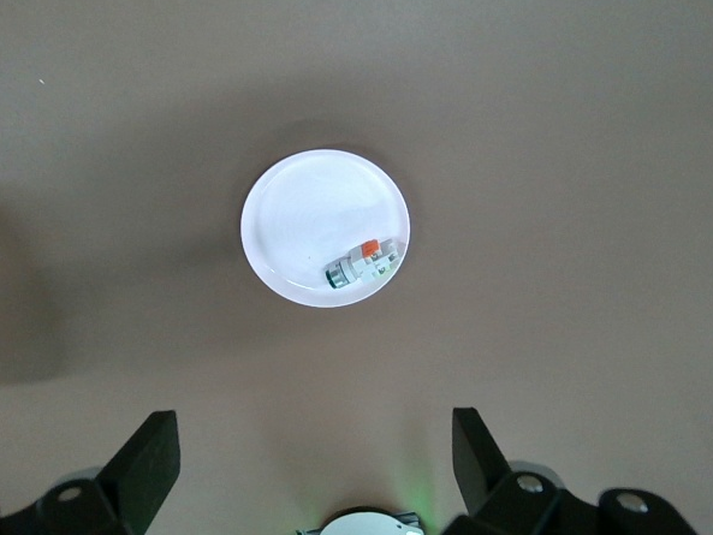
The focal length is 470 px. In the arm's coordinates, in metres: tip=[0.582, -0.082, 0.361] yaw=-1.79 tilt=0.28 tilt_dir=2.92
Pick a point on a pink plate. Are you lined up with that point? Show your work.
Pink plate: at (320, 210)
Going straight down, the gripper lands at: (332, 175)
Error right in the image: about -0.015 m
Error up in the image: about -0.040 m
Image right, in the arm's axes = (cos(yaw), sin(yaw)) = (cos(-1.79), sin(-1.79)) = (-0.217, -0.976)
Image up, in the arm's axes = (-sin(yaw), cos(yaw)) = (0.976, -0.217)
Move = error right * image right + error up * image up = -0.015 * (-0.217, -0.976) + (-0.040) * (0.976, -0.217) = (-0.036, 0.023) m
Goal = tip + move = (0.582, -0.082) + (-0.036, 0.023) = (0.546, -0.059) m
Distance to move = sqrt((-0.036)^2 + 0.023^2) = 0.043 m
Lined up (within 0.02 m)? 0.043 >= 0.02, so no
